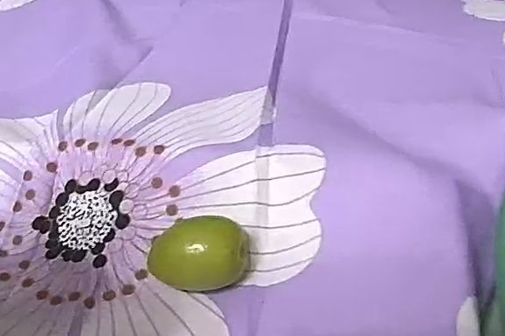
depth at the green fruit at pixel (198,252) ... 23.5 centimetres
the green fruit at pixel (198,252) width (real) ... 4.6 centimetres
